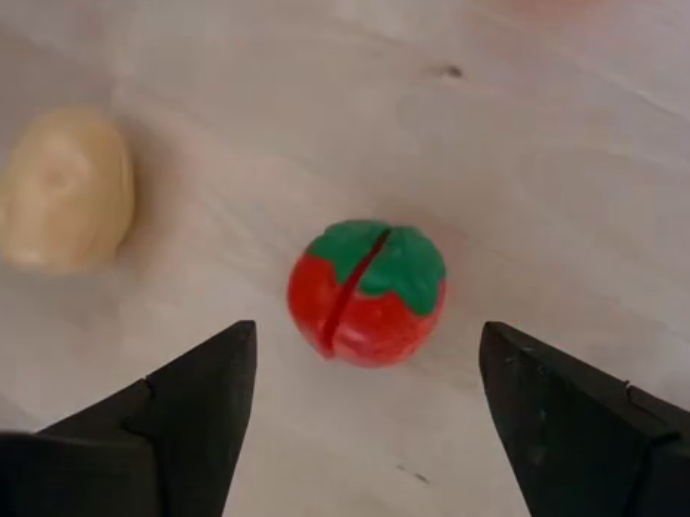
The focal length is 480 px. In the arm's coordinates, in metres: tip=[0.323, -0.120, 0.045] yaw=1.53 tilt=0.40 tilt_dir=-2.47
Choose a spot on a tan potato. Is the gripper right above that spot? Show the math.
Tan potato: pixel (65, 188)
Going straight down, the gripper lands at: (384, 329)
Gap right in the image: about -0.103 m
Gap up in the image: about 0.040 m
Image right, in the arm's axes = (cos(yaw), sin(yaw)) = (cos(1.53), sin(1.53)) = (0.041, 0.999)
Image up, in the arm's axes = (-sin(yaw), cos(yaw)) = (-0.999, 0.041)
Move = gap right * image right + gap up * image up = -0.103 * (0.041, 0.999) + 0.040 * (-0.999, 0.041) = (-0.044, -0.101) m
Target = tip + move = (0.323, -0.120) + (-0.044, -0.101) = (0.279, -0.221) m
Length of the move = sqrt((-0.044)^2 + (-0.101)^2) = 0.110 m
Lined up (within 0.02 m)? 0.110 >= 0.02, so no
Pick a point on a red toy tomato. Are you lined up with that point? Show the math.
Red toy tomato: pixel (367, 291)
Going straight down, the gripper lands at: (384, 329)
Gap right in the image: about -0.004 m
Gap up in the image: about 0.010 m
Image right, in the arm's axes = (cos(yaw), sin(yaw)) = (cos(1.53), sin(1.53)) = (0.041, 0.999)
Image up, in the arm's axes = (-sin(yaw), cos(yaw)) = (-0.999, 0.041)
Move = gap right * image right + gap up * image up = -0.004 * (0.041, 0.999) + 0.010 * (-0.999, 0.041) = (-0.010, -0.004) m
Target = tip + move = (0.323, -0.120) + (-0.010, -0.004) = (0.313, -0.124) m
Length of the move = sqrt((-0.010)^2 + (-0.004)^2) = 0.011 m
Lined up (within 0.02 m)? 0.011 < 0.02, so yes
